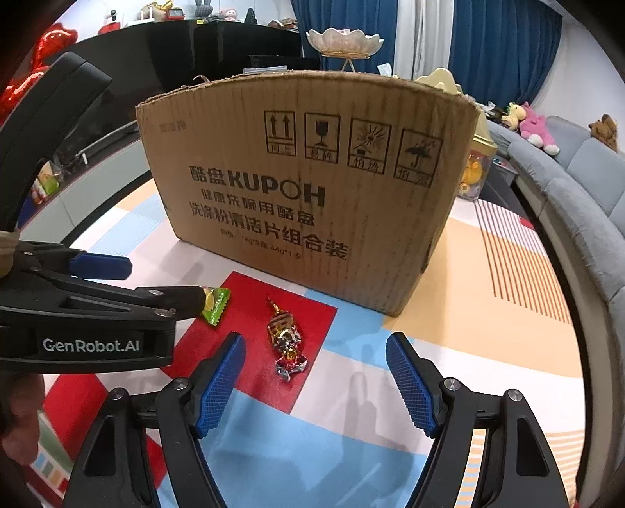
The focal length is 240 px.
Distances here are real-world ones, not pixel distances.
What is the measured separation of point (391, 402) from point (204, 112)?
20.8cm

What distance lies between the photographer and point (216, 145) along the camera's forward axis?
121mm

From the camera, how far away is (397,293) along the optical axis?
15.0cm

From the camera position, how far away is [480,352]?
0.15 metres

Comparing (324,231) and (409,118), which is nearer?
(409,118)

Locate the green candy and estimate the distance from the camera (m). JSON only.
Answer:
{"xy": [215, 304], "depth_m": 0.166}

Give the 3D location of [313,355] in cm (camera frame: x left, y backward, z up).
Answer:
(0.1, -15.3, -5.7)

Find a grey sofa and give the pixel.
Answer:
(577, 187)

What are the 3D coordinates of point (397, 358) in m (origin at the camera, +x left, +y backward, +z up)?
(-0.038, -0.103, -0.042)

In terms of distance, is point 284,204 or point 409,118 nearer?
point 409,118

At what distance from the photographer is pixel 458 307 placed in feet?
0.59

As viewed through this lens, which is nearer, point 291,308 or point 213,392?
point 213,392

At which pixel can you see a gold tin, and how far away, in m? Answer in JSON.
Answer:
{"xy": [476, 156], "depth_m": 0.259}

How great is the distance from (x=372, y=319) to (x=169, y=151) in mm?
197

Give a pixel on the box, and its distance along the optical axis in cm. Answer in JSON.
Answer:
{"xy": [305, 187], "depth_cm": 12.0}

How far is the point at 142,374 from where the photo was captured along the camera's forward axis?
0.429ft

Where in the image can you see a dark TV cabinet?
[77, 174]

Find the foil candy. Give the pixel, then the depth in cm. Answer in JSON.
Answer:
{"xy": [284, 336], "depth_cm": 14.4}

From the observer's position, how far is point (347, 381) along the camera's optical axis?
0.14m

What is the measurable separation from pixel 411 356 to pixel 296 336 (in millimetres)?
76

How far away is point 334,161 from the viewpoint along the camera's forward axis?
0.339 feet

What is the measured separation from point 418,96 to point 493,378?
188 mm

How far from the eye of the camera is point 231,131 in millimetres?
110
